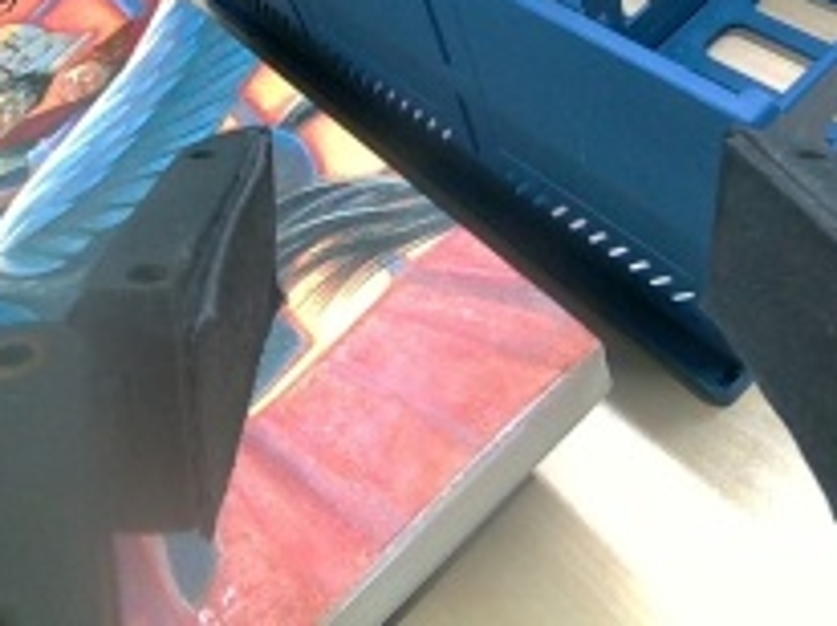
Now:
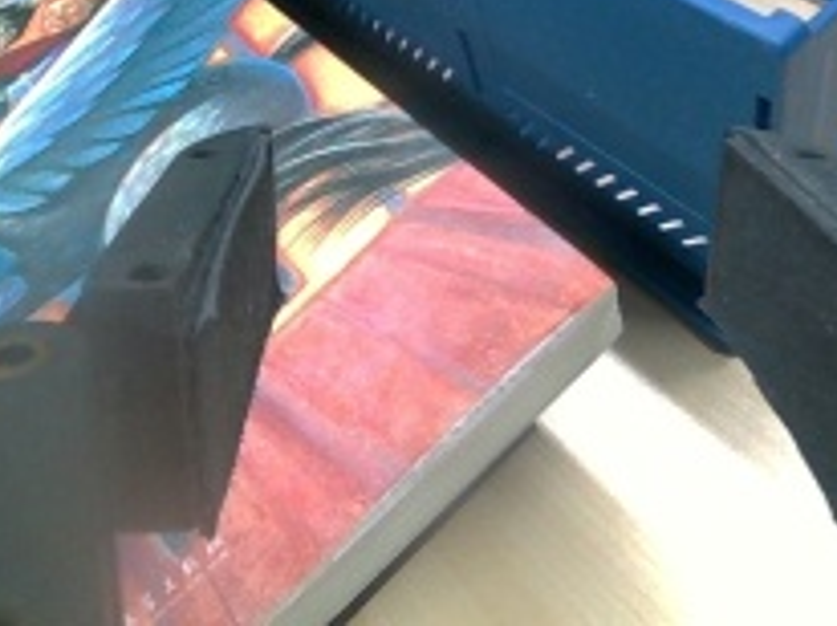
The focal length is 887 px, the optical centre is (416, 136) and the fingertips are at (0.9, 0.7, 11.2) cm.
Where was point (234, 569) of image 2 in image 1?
[248, 618]
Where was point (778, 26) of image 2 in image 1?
[750, 103]
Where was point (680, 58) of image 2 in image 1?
[662, 130]
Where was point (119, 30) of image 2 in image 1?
[134, 97]
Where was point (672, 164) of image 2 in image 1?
[660, 226]
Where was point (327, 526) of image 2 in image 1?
[334, 577]
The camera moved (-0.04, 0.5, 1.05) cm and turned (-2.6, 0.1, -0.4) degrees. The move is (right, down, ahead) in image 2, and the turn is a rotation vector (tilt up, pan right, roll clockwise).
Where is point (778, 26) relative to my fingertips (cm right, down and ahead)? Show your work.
Same point in image 1: (750, 103)
Lens distortion: small
Corrected for the turn = (750, 103) rotated by (2.6, -0.1, 0.4) degrees = (749, 65)
Disparity in y = 65 - 26 = 39 px
Pixels from centre = 65 - 136 = -71 px
Depth = (focal length * move down - pixels from centre * move ahead) / disparity = (887 * 0.5 - (-71) * 1.05) / 39 = (443.5 - (-74.55)) / 39 = 518.05 / 39 = 13.3 cm
Right of the camera = (x - centre x) * depth / focal length = (778 - 416) * 13.3 / 887 = 5.4 cm
Down from the camera = (y - centre y) * depth / focal length = (26 - 136) * 13.3 / 887 = -1.6 cm
From the fingertips = (right, down, depth) - fingertips = (5.4, -1.6, 13.3) - (0.9, 0.7, 11.2) = (4.5, -2.3, 2.1) cm
Would closing now pinch that exact spot? no
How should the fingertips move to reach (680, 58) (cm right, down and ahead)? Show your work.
Same point in image 1: (662, 130)
Lens distortion: small
Corrected for the turn = (662, 130) rotated by (2.6, -0.1, 0.4) degrees = (661, 91)
Disparity in y = 91 - 58 = 33 px
Pixels from centre = 91 - 136 = -45 px
Depth = (focal length * move down - pixels from centre * move ahead) / disparity = (887 * 0.5 - (-45) * 1.05) / 33 = (443.5 - (-47.25)) / 33 = 490.75 / 33 = 14.9 cm
Right of the camera = (x - centre x) * depth / focal length = (680 - 416) * 14.9 / 887 = 4.4 cm
Down from the camera = (y - centre y) * depth / focal length = (58 - 136) * 14.9 / 887 = -1.3 cm
From the fingertips = (right, down, depth) - fingertips = (4.4, -1.3, 14.9) - (0.9, 0.7, 11.2) = (3.5, -2.0, 3.7) cm
Would closing now pinch that exact spot? no
